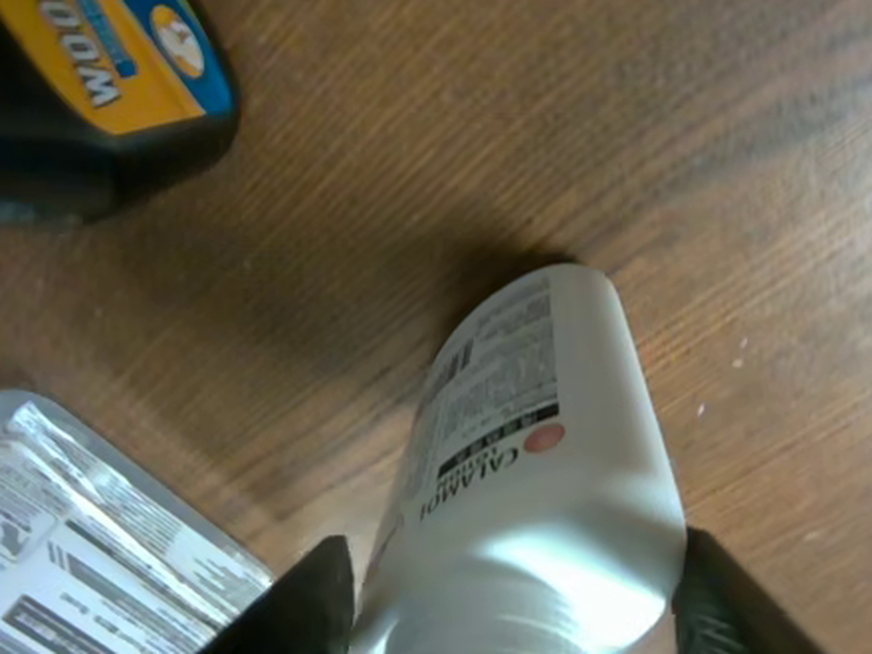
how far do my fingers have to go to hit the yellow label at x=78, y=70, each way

0.062 metres left; 0.067 metres up; 0.032 metres forward

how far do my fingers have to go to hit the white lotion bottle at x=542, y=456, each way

0.008 metres right; 0.015 metres up; 0.007 metres forward

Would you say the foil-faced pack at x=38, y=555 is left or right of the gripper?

left

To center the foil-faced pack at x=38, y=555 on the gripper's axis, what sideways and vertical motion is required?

0.110 metres left; 0.043 metres down

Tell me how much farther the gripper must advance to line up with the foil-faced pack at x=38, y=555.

0.046 metres

